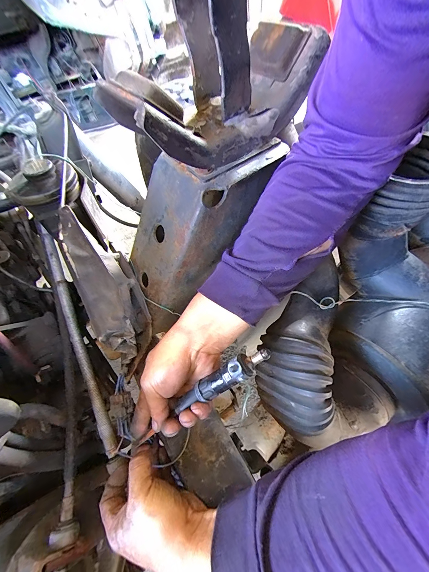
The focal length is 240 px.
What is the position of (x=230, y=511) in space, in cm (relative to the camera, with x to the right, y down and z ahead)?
(1.6, 21.5, 22.8)

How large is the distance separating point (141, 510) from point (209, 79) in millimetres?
436

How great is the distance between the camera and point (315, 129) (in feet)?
0.786

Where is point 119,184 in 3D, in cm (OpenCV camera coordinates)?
(-25.8, -27.4, 64.7)

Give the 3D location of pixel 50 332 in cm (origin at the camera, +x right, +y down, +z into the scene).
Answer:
(-28.1, 8.0, 40.7)

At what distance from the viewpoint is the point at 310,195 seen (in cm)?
24.7

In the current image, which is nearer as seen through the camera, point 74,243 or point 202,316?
point 202,316

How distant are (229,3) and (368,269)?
37.6 cm

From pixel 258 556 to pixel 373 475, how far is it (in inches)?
4.39

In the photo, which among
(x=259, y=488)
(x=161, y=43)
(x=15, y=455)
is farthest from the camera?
(x=161, y=43)

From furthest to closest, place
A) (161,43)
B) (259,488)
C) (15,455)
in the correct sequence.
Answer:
(161,43) → (15,455) → (259,488)

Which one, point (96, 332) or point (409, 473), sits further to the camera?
point (96, 332)

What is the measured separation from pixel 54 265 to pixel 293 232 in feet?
1.440

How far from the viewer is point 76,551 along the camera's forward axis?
259 millimetres

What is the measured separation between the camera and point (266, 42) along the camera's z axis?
24.4cm

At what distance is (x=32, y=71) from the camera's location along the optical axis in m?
0.782

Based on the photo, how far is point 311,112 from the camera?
0.803 ft

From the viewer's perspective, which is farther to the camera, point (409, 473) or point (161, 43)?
point (161, 43)

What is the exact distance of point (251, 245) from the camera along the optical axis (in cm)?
26.4

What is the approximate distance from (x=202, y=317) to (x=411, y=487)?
211 millimetres

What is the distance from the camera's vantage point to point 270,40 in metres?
0.242

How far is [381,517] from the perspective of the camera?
0.170 meters

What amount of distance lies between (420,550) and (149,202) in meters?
0.398
